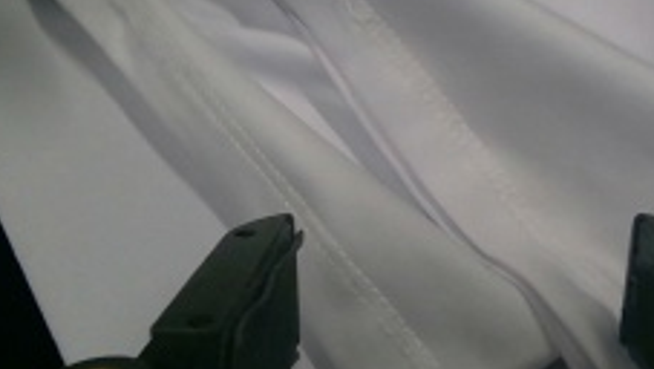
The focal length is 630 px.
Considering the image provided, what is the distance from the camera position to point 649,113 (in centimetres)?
13.8

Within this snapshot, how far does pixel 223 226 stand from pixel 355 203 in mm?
28

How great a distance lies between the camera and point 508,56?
15.8 centimetres

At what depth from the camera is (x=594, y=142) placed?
5.53 inches

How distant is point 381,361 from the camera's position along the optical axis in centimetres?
10.3

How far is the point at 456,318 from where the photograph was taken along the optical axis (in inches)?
4.21

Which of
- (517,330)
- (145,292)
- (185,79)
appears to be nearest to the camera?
(517,330)

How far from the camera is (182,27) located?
0.560ft

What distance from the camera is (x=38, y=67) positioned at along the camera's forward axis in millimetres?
178

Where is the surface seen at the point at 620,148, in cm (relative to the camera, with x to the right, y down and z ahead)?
(6.8, -0.8, 13.8)

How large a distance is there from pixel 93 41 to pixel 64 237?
62 mm

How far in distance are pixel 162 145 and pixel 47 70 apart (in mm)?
44

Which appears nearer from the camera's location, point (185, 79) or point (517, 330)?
point (517, 330)

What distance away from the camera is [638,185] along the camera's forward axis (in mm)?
131

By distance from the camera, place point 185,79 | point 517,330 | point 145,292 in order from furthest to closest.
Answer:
point 185,79 > point 145,292 > point 517,330

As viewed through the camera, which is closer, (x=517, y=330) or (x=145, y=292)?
(x=517, y=330)

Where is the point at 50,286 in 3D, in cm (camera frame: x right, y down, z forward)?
(-5.7, 2.2, 13.9)

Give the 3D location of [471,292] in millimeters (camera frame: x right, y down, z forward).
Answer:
(26, 20, 110)

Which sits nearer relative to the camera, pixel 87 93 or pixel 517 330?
pixel 517 330

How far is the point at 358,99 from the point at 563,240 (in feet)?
0.211

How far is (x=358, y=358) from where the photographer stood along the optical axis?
0.341 ft

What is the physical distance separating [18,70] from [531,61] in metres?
0.134

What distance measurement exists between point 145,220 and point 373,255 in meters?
0.057
